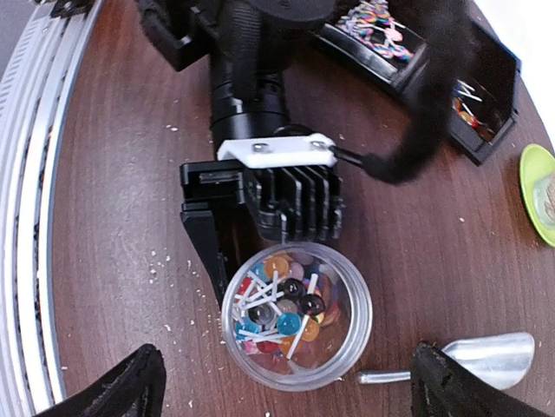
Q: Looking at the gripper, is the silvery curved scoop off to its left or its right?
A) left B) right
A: B
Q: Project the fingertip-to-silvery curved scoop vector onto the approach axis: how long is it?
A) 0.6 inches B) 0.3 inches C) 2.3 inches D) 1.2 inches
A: C
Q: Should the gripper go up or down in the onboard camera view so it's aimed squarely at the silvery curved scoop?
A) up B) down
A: B
